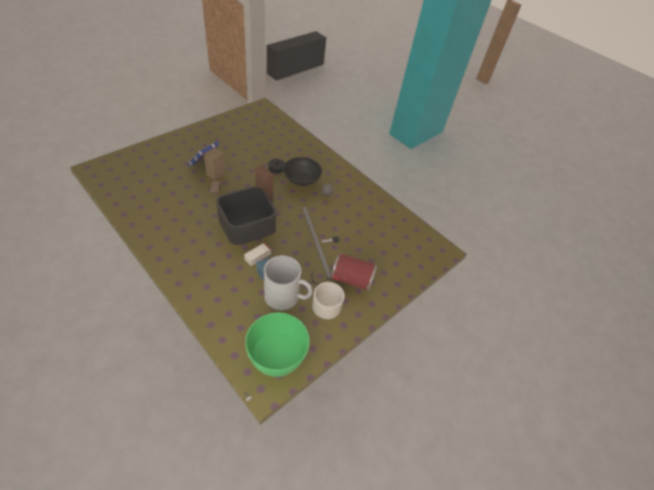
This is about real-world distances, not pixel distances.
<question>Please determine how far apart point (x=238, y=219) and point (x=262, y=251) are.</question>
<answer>0.16 m.</answer>
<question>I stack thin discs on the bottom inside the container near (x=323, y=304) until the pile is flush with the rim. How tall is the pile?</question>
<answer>0.05 m.</answer>
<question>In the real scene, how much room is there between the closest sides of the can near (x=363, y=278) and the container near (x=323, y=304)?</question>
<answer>0.04 m.</answer>
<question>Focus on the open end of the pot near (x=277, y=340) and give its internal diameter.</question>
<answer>0.14 m.</answer>
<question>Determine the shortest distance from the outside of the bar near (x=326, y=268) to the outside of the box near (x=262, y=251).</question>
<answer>0.14 m.</answer>
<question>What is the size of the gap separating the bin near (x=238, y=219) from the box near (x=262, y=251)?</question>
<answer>0.04 m.</answer>
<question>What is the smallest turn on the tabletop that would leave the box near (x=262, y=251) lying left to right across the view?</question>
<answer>43°.</answer>
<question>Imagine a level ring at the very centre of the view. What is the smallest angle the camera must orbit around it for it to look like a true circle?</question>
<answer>40°.</answer>
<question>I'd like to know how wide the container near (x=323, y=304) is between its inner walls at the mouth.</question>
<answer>0.07 m.</answer>
